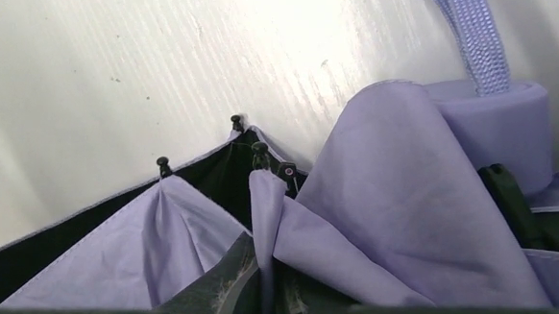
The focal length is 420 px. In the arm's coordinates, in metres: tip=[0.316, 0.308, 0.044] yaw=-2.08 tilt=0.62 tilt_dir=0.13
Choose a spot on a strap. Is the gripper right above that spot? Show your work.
Strap: pixel (457, 9)
Where the gripper would land: (295, 208)
Offset right in the image: about 0.051 m
Offset up in the image: about 0.077 m
Image right, in the arm's axes = (cos(yaw), sin(yaw)) = (cos(-2.08), sin(-2.08)) = (-0.487, -0.873)
Image up, in the arm's axes = (-sin(yaw), cos(yaw)) = (0.873, -0.487)
Move = offset right * image right + offset up * image up = 0.051 * (-0.487, -0.873) + 0.077 * (0.873, -0.487) = (0.042, -0.082) m
Goal = tip + move = (0.316, 0.308) + (0.042, -0.082) = (0.358, 0.226) m
Distance to move = sqrt(0.042^2 + (-0.082)^2) = 0.092 m
Lined up (within 0.02 m)? 0.092 >= 0.02, so no
